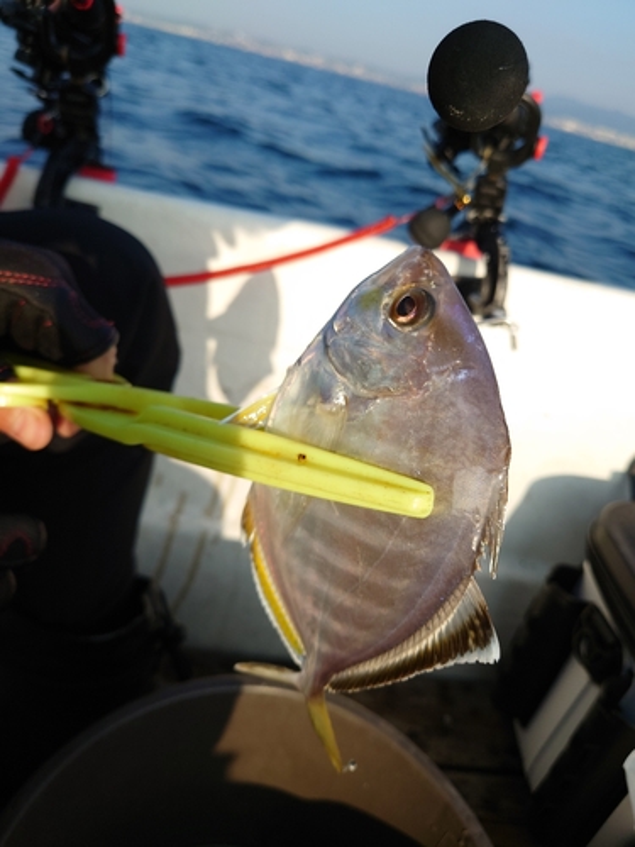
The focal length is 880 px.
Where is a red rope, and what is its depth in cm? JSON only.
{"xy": [292, 256], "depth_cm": 73.0}
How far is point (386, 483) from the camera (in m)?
0.353
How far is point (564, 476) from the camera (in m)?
0.804
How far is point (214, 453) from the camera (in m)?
0.350
